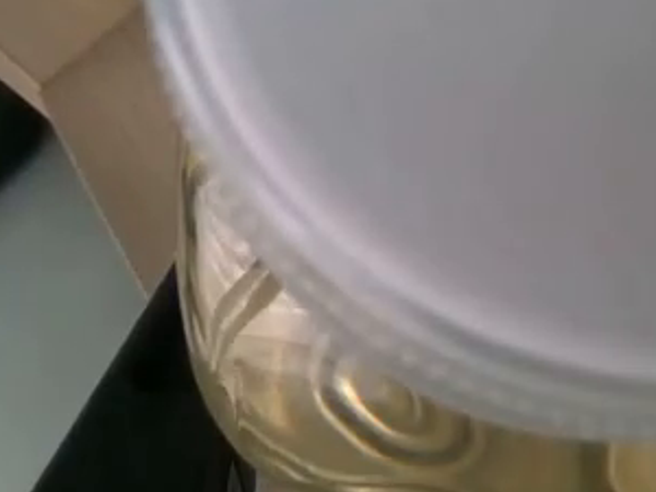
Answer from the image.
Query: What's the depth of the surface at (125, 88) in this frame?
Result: About 64.8cm.
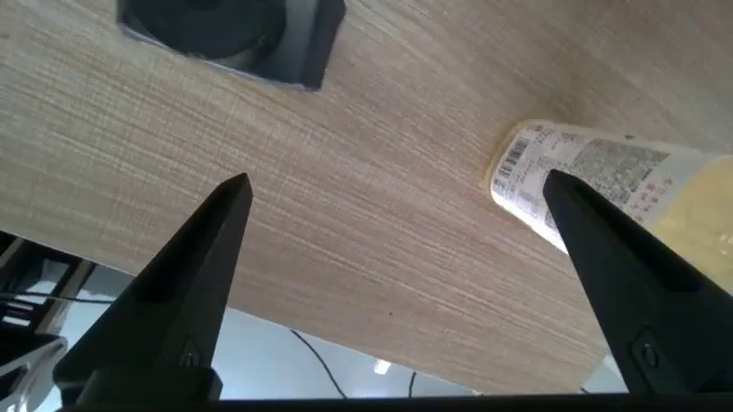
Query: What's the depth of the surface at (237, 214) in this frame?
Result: About 11.0cm.
